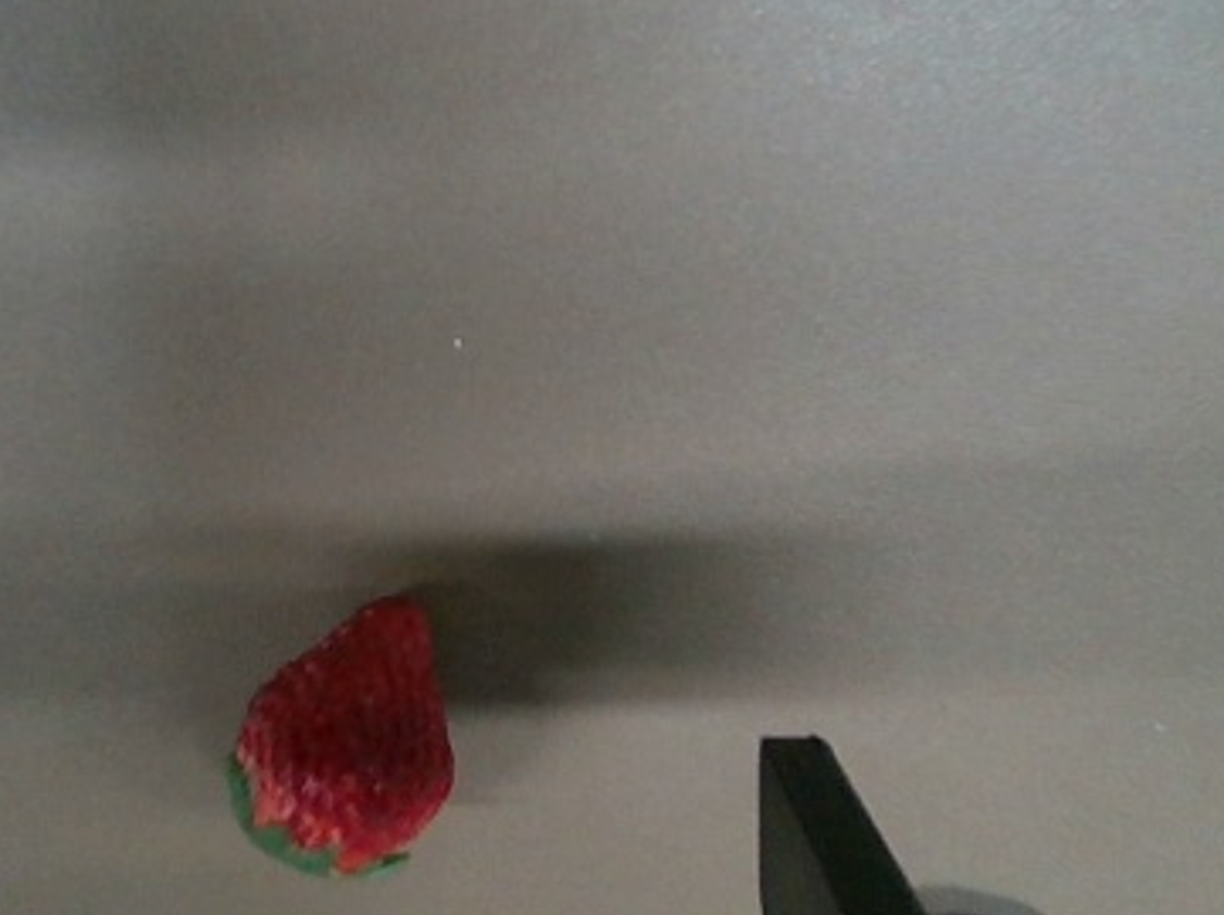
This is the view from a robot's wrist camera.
Can you tell how far the red strawberry is from the camera?
(A) 16.4 in
(B) 6.9 in
(C) 10.7 in
B
Would you mind estimating how wide the red strawberry is?
1.2 in.
